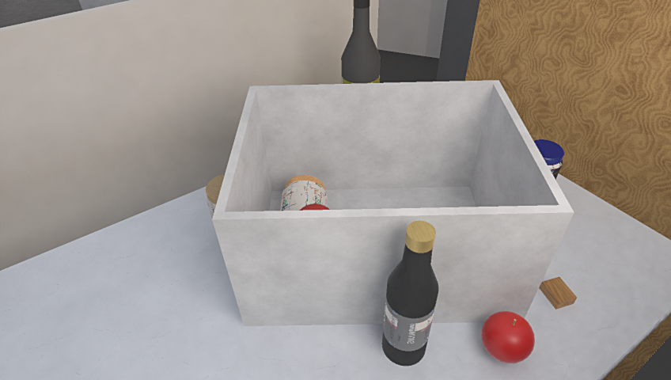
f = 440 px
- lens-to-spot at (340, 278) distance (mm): 567
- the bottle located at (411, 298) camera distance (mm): 496
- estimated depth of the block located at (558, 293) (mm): 651
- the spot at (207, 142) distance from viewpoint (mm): 1081
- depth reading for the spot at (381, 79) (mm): 2868
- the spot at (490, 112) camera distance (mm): 721
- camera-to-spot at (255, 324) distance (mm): 638
